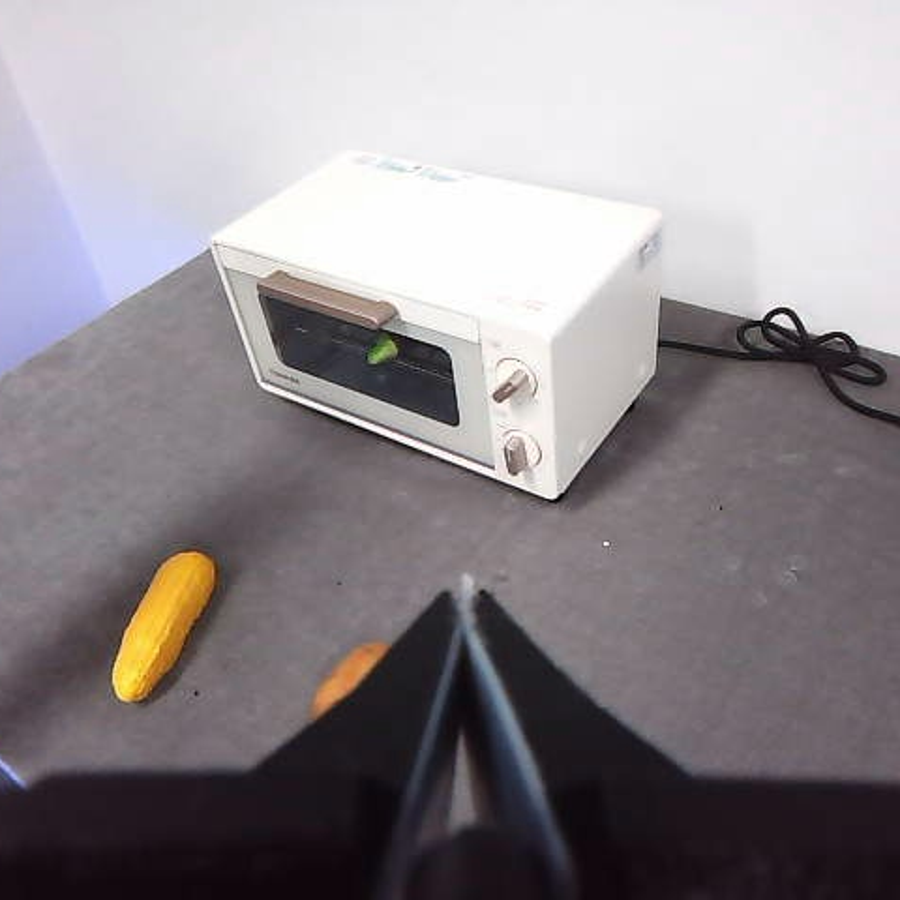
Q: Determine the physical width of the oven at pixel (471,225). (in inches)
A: 10.4 in.
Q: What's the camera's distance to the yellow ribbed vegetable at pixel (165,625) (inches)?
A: 26.0 in.
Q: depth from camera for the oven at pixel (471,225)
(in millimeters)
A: 739 mm.
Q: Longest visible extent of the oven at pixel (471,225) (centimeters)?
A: 42.5 cm.
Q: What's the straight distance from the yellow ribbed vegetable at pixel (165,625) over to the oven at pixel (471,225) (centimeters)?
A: 41.7 cm.
